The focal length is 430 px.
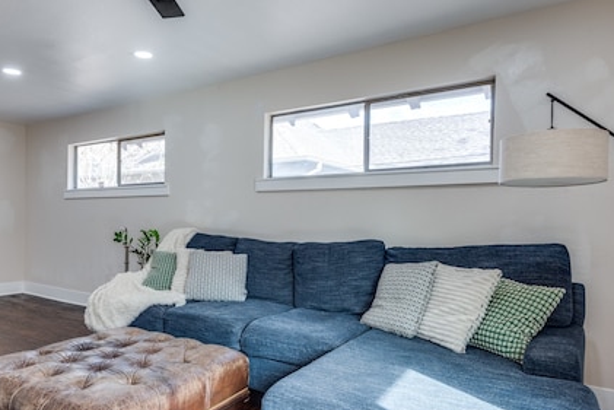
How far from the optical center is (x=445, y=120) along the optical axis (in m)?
3.23

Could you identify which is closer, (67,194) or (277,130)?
(277,130)

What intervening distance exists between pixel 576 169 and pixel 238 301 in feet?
7.10

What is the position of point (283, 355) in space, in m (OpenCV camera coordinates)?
(-0.14, 0.84, 2.34)

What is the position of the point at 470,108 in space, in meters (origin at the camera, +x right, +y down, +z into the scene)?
(1.10, -0.65, 3.16)

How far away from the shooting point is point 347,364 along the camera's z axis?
6.03ft

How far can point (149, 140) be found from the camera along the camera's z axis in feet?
15.5

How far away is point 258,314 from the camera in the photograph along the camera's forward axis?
9.03 ft

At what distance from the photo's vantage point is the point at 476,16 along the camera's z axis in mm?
2950

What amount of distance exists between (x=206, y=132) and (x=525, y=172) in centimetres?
293

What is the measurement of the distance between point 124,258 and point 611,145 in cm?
440

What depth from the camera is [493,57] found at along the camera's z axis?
3.01 metres

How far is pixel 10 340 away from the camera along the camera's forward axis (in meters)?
3.45

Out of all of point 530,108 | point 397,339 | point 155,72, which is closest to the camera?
point 397,339

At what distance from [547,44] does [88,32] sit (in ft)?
9.88

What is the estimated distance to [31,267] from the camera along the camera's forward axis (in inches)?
220

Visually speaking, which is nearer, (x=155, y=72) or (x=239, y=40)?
(x=239, y=40)

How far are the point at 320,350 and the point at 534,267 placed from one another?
1.26 meters

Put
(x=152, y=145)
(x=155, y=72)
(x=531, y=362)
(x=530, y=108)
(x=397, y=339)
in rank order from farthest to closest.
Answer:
(x=152, y=145) → (x=155, y=72) → (x=530, y=108) → (x=397, y=339) → (x=531, y=362)

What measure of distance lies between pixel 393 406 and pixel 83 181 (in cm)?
510

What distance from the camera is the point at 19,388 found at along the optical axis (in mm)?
1456

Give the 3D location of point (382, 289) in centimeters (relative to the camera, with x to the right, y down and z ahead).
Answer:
(45, 52, 264)

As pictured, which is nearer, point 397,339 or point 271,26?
point 397,339
